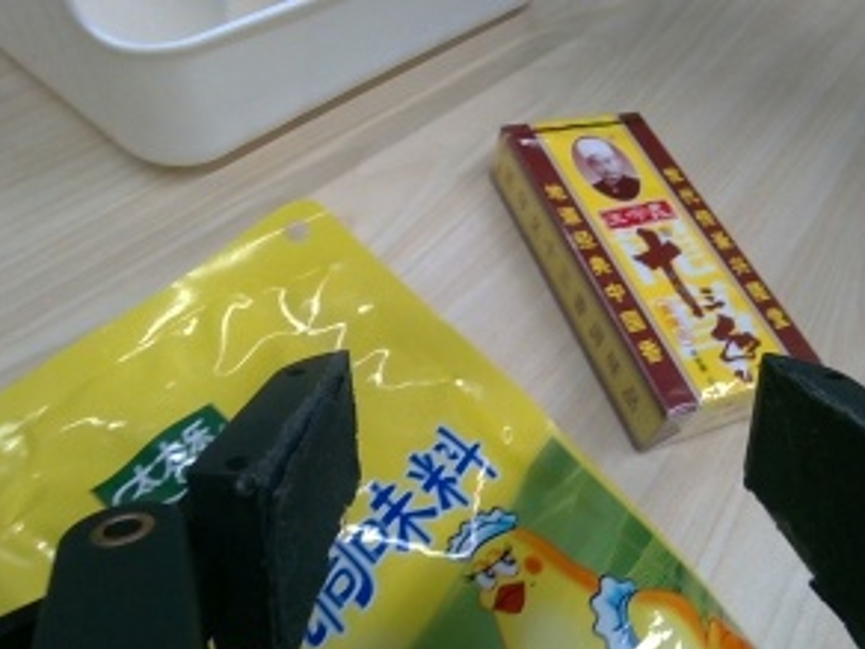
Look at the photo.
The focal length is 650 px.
[INFO] proximity winner the yellow seasoning pouch located at x=513, y=600 vs the box located at x=679, y=318: The yellow seasoning pouch
[INFO] the box located at x=679, y=318 aperture needed: 6.3 centimeters
[INFO] estimated 3D distance, the yellow seasoning pouch located at x=513, y=600 to the box located at x=679, y=318: 9.7 centimeters
